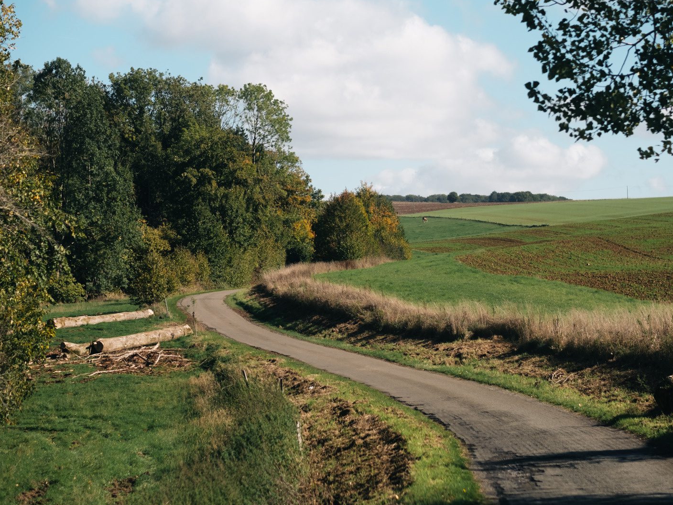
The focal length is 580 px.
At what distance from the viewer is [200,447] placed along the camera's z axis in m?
14.3

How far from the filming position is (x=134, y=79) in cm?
6474

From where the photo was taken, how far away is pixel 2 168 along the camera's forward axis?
11.6 metres

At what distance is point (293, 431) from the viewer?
13.5m

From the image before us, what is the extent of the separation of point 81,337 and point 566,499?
2396cm

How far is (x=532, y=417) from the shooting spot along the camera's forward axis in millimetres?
12136

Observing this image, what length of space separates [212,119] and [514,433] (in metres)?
63.6

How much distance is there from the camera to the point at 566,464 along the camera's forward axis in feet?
30.1

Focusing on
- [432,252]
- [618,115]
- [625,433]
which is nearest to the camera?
[618,115]

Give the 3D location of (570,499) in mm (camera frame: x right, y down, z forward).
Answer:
(3150, 3317, 7764)

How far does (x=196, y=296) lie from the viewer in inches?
1831

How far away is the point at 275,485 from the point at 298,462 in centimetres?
84

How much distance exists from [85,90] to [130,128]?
43.1 ft

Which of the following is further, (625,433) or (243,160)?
(243,160)

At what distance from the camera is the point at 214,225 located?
188ft

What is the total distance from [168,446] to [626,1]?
1345cm

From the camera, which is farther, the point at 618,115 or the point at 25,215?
the point at 25,215

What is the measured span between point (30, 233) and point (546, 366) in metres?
13.4

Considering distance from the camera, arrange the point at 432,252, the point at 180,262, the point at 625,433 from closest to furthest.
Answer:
the point at 625,433, the point at 180,262, the point at 432,252

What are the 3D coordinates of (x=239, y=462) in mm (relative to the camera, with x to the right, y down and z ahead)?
(-2172, 4709, 13130)

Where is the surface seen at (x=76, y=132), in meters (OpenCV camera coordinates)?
(-21.62, -10.01, 48.89)

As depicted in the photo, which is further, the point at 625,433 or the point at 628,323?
the point at 628,323

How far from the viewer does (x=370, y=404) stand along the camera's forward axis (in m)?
14.7
